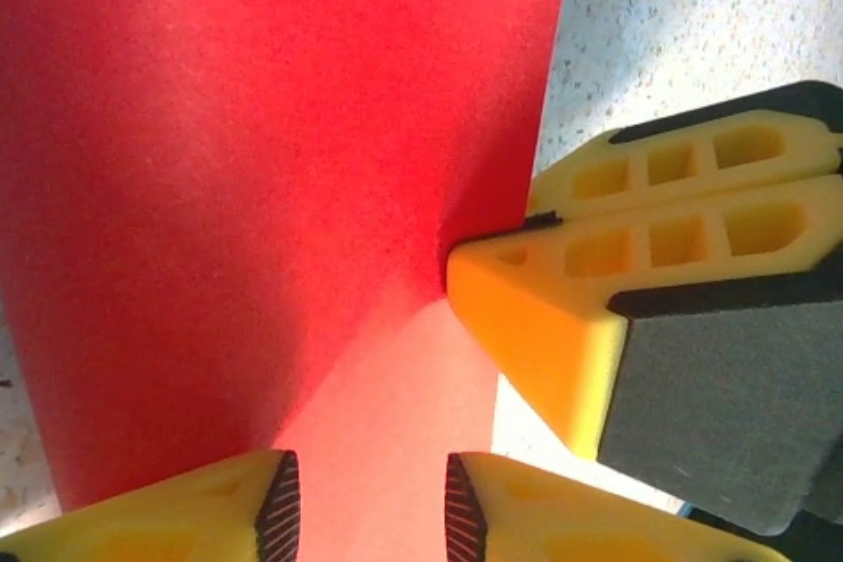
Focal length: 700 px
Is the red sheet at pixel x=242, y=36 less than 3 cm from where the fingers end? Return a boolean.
false
